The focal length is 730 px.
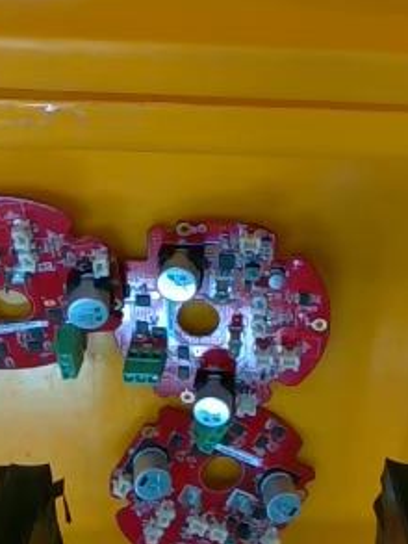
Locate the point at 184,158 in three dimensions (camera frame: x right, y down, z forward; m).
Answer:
(-0.007, -0.043, 0.275)

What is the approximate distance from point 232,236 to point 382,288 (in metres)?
0.074

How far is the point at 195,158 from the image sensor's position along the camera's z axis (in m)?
0.275

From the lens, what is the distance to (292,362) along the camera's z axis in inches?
12.33

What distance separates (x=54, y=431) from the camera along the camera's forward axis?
34.8 centimetres

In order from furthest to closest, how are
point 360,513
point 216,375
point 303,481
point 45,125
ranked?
point 360,513
point 303,481
point 216,375
point 45,125

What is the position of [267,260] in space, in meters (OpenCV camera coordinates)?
(0.025, -0.005, 0.290)

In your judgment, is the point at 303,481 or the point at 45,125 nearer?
the point at 45,125

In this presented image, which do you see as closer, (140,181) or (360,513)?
(140,181)

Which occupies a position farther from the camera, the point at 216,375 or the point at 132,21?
the point at 216,375

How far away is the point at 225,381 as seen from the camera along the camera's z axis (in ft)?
1.051

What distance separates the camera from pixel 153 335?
0.316 metres

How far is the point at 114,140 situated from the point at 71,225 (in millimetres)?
79

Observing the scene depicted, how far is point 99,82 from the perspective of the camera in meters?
0.195

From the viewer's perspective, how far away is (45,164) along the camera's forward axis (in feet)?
0.898

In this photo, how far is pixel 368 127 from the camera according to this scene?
20.6 centimetres

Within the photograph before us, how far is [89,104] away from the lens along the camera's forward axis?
19.8 cm

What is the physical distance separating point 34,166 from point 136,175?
38 millimetres

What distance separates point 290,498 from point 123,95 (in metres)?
0.223

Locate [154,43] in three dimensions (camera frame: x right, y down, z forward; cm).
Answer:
(-1.3, -6.1, 19.1)

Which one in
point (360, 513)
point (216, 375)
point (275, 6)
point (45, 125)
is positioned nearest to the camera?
point (45, 125)

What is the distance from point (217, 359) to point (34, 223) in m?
0.099

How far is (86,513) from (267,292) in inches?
6.19
